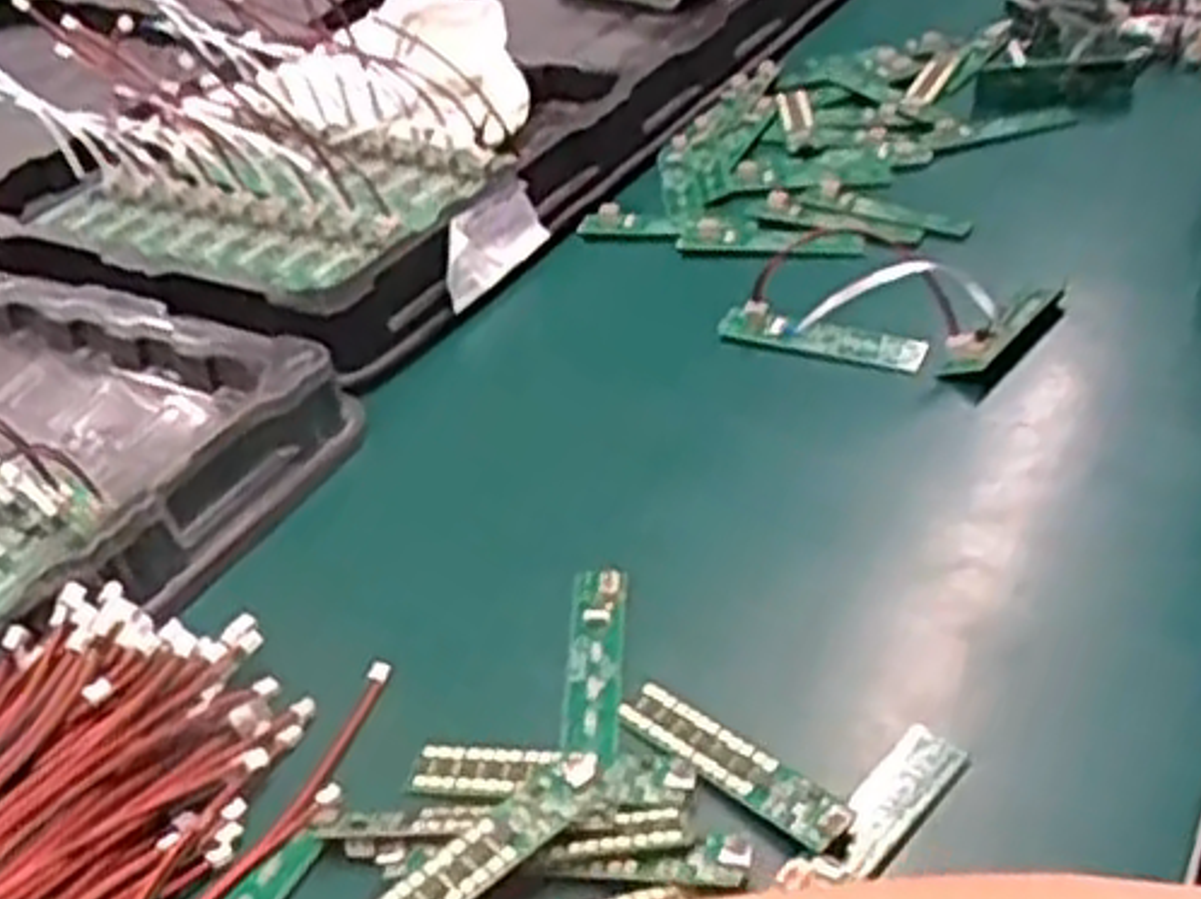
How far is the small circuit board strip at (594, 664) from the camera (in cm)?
46.5
